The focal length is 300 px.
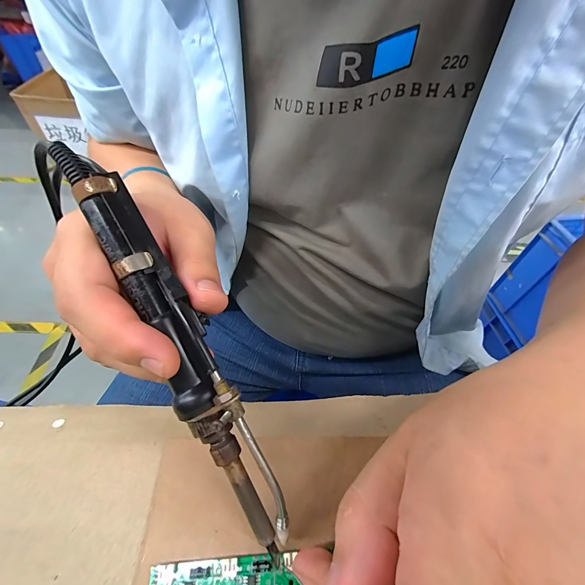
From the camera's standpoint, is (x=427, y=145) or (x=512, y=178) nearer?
(x=512, y=178)

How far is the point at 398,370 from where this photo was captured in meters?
0.377

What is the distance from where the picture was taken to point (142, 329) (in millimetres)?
120

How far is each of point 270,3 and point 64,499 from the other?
28.4 centimetres

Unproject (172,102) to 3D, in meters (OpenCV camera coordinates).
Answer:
(-0.085, -0.133, 0.211)

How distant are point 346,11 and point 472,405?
7.38 inches

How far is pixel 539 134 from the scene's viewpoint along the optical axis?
0.148 m

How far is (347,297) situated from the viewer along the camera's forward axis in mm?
280

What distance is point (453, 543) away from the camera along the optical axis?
2.88 inches

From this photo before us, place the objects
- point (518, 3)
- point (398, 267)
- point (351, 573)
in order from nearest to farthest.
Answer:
point (351, 573) < point (518, 3) < point (398, 267)

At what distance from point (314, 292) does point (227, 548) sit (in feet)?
0.653

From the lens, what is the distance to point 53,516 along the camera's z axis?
0.154 meters

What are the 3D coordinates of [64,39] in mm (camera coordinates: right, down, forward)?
(-173, -192, 228)

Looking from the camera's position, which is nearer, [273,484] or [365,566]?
[365,566]

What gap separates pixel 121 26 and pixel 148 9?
0.026m

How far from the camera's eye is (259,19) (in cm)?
16.6

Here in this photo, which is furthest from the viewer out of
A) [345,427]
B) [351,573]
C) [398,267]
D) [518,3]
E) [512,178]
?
[398,267]

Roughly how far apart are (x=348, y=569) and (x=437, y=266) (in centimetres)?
19.2

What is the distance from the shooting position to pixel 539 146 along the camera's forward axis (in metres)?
0.151

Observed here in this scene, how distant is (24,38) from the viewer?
187.8 cm

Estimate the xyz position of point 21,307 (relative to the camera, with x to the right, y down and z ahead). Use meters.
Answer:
(-1.396, 0.076, 1.548)

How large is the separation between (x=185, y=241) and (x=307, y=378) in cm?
30.1

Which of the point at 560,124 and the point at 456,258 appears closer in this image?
the point at 560,124
